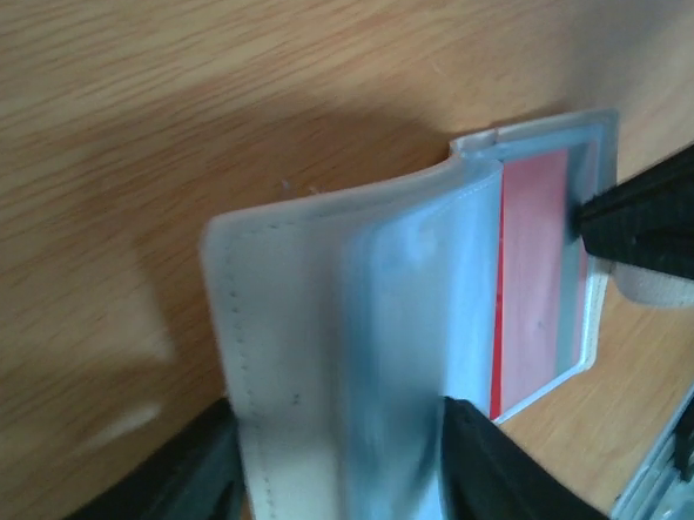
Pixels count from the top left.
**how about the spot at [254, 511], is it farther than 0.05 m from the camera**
yes

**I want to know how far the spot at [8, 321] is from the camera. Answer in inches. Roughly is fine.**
I'd say 3 in.

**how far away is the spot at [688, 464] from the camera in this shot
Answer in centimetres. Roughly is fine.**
The depth is 36 cm.

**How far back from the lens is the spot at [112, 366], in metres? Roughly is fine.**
Estimated at 0.08 m.

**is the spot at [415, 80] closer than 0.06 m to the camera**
no

